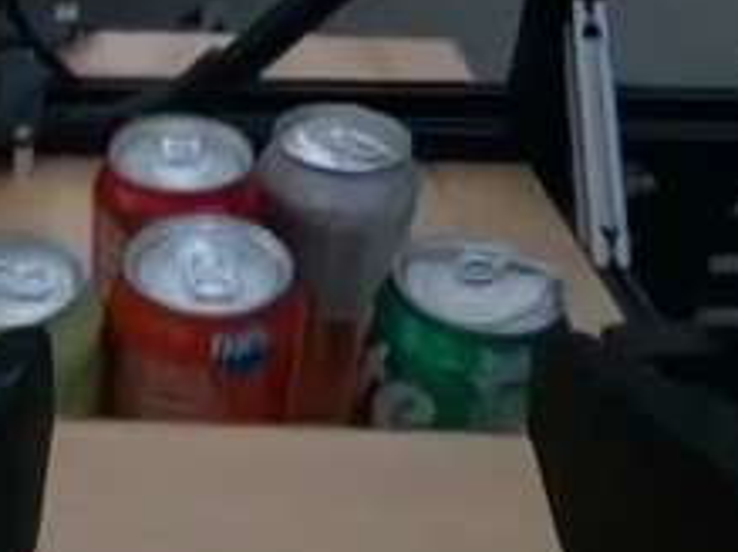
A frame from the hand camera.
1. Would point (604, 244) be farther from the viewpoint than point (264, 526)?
Yes.
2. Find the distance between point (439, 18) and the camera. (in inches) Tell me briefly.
111.5 in.
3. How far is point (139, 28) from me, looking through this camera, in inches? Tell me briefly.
Maybe 102.6 in.
